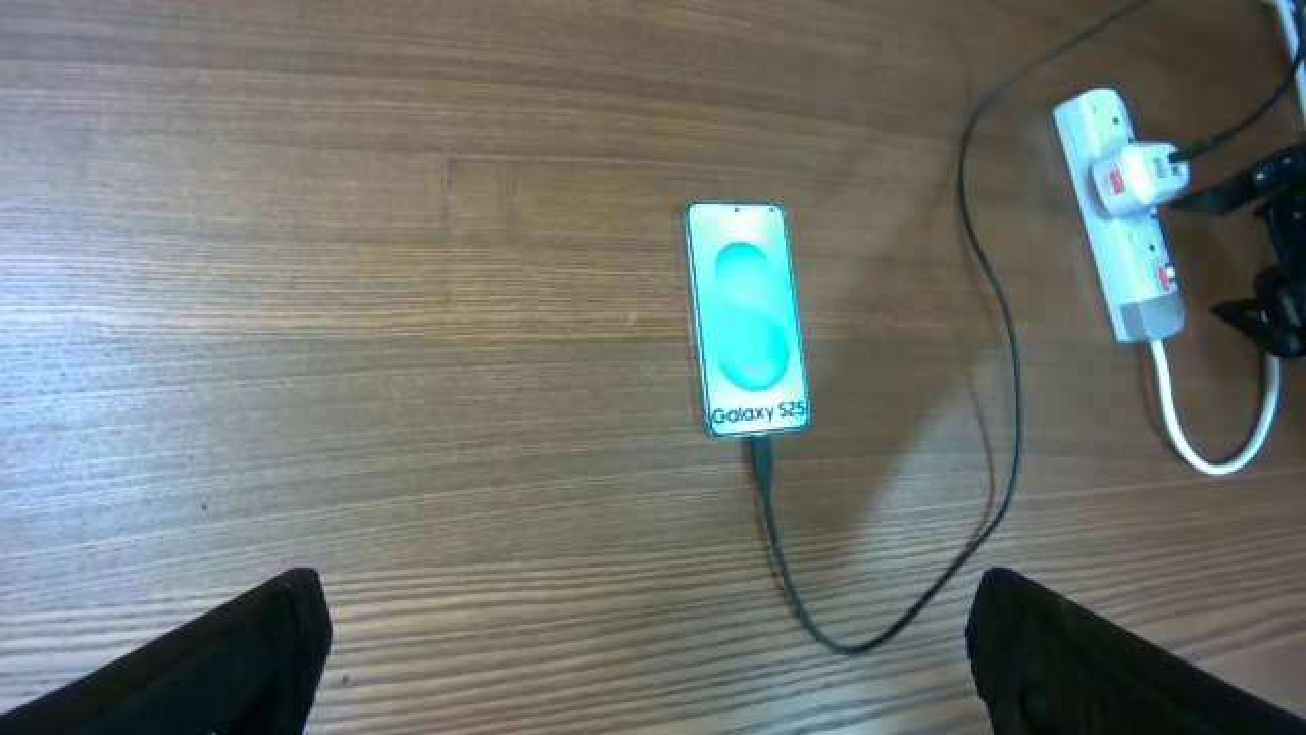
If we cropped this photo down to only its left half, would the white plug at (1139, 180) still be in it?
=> No
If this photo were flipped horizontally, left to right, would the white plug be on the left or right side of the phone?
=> Left
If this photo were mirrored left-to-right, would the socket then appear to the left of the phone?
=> Yes
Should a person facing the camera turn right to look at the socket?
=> No
